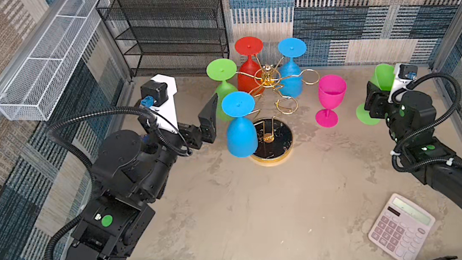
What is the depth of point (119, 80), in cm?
122.7
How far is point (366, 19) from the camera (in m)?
1.11
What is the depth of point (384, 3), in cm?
106.4
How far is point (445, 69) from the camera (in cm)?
121.6
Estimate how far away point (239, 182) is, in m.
0.94
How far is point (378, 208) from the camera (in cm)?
88.9
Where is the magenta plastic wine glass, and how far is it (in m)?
(331, 89), 0.956 m
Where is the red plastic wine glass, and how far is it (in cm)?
(249, 77), 79.7 cm
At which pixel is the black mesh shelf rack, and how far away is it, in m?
(144, 20), 1.090 m
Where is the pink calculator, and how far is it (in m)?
(400, 219), 0.845 m
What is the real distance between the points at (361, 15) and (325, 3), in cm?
14.1
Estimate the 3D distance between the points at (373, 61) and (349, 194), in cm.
56.7
